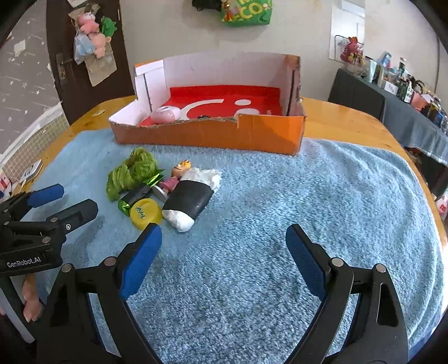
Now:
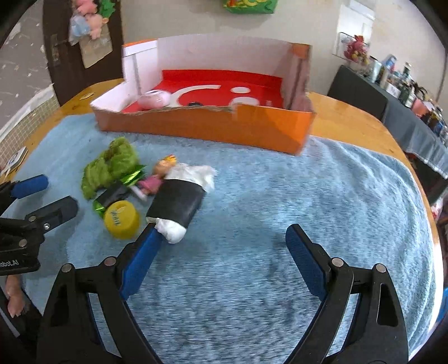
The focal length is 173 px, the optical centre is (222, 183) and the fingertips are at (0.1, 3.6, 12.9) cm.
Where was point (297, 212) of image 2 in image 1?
[296, 201]
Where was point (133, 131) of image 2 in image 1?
[149, 143]
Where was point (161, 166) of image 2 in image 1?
[178, 169]
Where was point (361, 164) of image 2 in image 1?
[355, 159]
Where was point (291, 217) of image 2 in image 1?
[290, 205]
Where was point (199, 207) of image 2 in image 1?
[209, 202]
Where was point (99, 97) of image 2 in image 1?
[115, 114]
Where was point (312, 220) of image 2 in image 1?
[309, 207]
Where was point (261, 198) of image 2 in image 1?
[264, 191]
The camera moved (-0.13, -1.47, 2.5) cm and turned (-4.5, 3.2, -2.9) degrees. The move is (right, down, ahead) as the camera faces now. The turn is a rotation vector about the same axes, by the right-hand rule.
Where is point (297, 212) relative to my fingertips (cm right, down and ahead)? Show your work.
Same point in image 1: (296, 201)
Lens distortion: small
With the camera's turn undone = (296, 201) rotated by (4.5, -3.2, 2.9) degrees = (284, 190)
Parallax in y = 190 - 212 = -22 px
Pixels from centre = 190 - 183 = 7 px
Depth = (focal length · move down - pixels from centre · move ahead) / parallax = (173 · (-1.47) - 7 · 2.5) / (-22) = (-254.31 - 17.5) / (-22) = -271.81 / (-22) = 12.4 cm
Right of the camera ≈ 5.8 cm
Down from the camera ≈ 2.3 cm
From the fingertips = (right, down, depth) - fingertips = (5.8, 2.3, 12.4) - (0.1, 3.6, 12.9) = (5.7, -1.3, -0.5) cm
Would the fingertips close on that exact spot? no
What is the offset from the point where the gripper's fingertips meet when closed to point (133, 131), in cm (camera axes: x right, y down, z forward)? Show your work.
Same point in image 1: (149, 143)
Lens distortion: too large to triangulate
Estimated depth ≈ 17.5 cm
Right of the camera ≈ -10.3 cm
Down from the camera ≈ -5.9 cm
From the fingertips = (right, down, depth) - fingertips = (-10.3, -5.9, 17.5) - (0.1, 3.6, 12.9) = (-10.4, -9.5, 4.6) cm
Would the fingertips close on that exact spot? no
